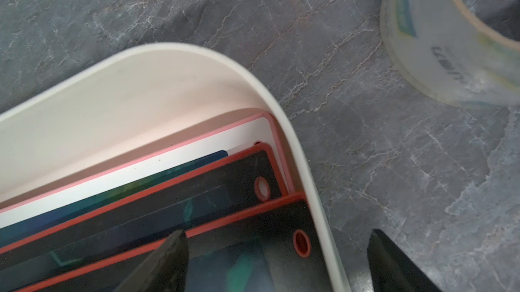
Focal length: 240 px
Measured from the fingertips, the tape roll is 10.0 cm away.
